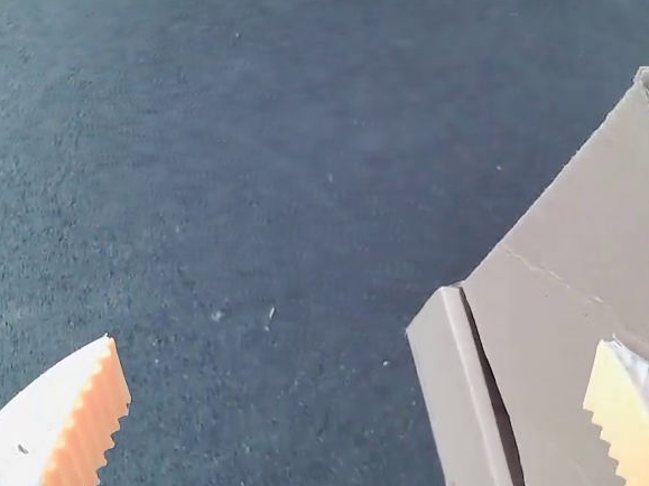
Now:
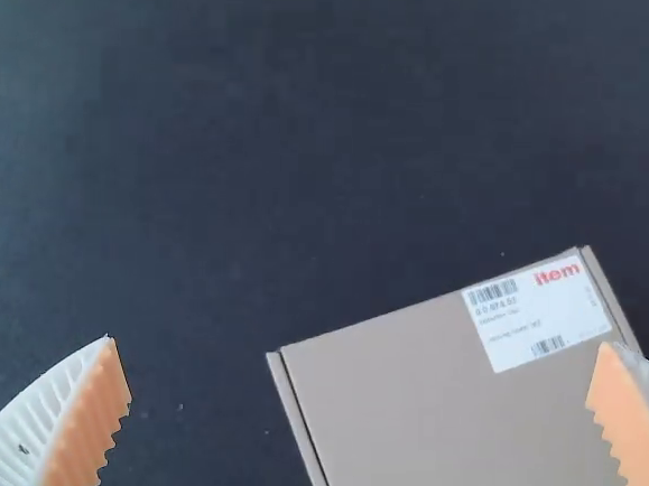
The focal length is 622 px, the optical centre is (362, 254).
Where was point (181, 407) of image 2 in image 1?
[275, 314]
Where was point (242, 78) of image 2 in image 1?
out of view
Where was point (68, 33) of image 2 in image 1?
out of view
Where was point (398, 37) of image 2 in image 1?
out of view
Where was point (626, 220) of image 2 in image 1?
out of view
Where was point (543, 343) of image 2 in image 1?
out of view
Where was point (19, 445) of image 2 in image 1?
on the gripper
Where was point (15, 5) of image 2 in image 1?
out of view
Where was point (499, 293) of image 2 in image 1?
out of view
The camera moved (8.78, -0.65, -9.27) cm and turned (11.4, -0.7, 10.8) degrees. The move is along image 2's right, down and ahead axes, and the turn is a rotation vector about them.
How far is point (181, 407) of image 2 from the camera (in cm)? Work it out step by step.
In image 1: (275, 314)
Lens distortion: too large to triangulate
Depth by eye ≈ 36.3 cm
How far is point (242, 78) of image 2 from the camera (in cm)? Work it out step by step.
In image 1: out of view, so can't triangulate
Depth by eye ≈ 49.8 cm
